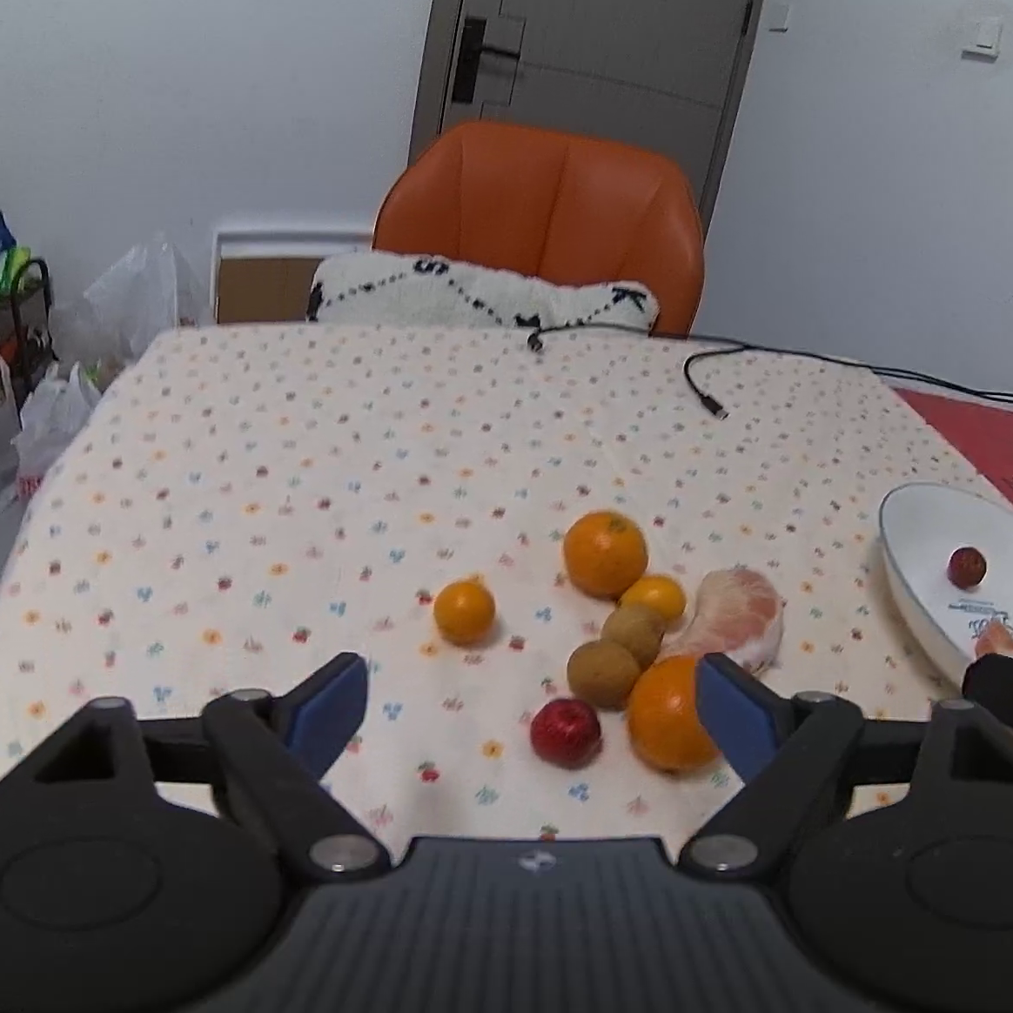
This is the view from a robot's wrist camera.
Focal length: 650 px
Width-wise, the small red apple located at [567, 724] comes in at 2.5cm.
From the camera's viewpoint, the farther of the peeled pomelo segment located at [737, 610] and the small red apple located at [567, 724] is the peeled pomelo segment.
